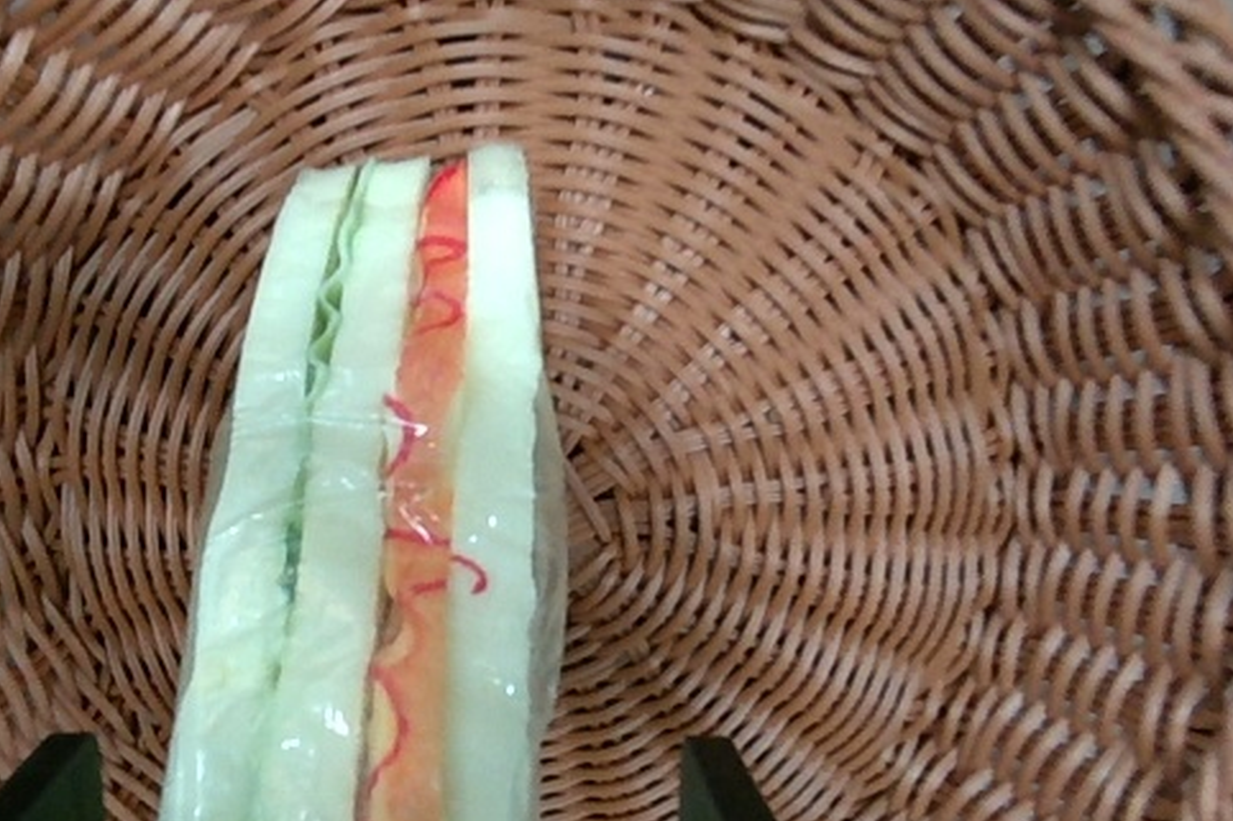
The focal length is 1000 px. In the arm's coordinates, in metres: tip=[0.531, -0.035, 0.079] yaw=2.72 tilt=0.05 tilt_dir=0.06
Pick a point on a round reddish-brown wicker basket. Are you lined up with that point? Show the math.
Round reddish-brown wicker basket: at (873, 395)
Going straight down, the gripper lands at: (398, 753)
Offset right in the picture ≈ 0.096 m
Offset up in the picture ≈ 0.051 m
Picture right, in the arm's axes = (cos(yaw), sin(yaw)) = (cos(2.72), sin(2.72)) = (-0.912, 0.409)
Picture up, in the arm's axes = (-sin(yaw), cos(yaw)) = (-0.409, -0.912)
Move = offset right * picture right + offset up * picture up = 0.096 * (-0.912, 0.409) + 0.051 * (-0.409, -0.912) = (-0.108, -0.007) m
Goal = tip + move = (0.531, -0.035) + (-0.108, -0.007) = (0.423, -0.042) m
Distance to move = sqrt((-0.108)^2 + (-0.007)^2) = 0.108 m
Lined up (within 0.02 m)? 0.108 >= 0.02, so no
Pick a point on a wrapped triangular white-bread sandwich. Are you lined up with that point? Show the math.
Wrapped triangular white-bread sandwich: at (377, 679)
Going straight down, the gripper lands at: (398, 753)
Offset right in the picture ≈ 0.001 m
Offset up in the picture ≈ 0.025 m
Picture right, in the arm's axes = (cos(yaw), sin(yaw)) = (cos(2.72), sin(2.72)) = (-0.912, 0.409)
Picture up, in the arm's axes = (-sin(yaw), cos(yaw)) = (-0.409, -0.912)
Move = offset right * picture right + offset up * picture up = 0.001 * (-0.912, 0.409) + 0.025 * (-0.409, -0.912) = (-0.011, -0.022) m
Goal = tip + move = (0.531, -0.035) + (-0.011, -0.022) = (0.520, -0.057) m
Distance to move = sqrt((-0.011)^2 + (-0.022)^2) = 0.025 m
Lined up (within 0.02 m)? 0.025 >= 0.02, so no
